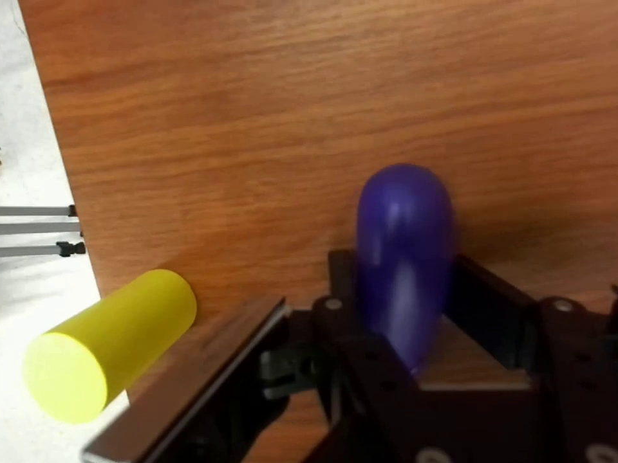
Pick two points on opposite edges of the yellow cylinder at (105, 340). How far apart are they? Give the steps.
Actual size ≈ 6.8 cm
Edges: (38, 403), (177, 274)
Apparent size = √((177 − 38)² + (403 − 274)²) = 190 px
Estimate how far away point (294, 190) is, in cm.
18.3
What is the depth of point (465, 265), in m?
0.159
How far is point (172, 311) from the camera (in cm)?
18.5
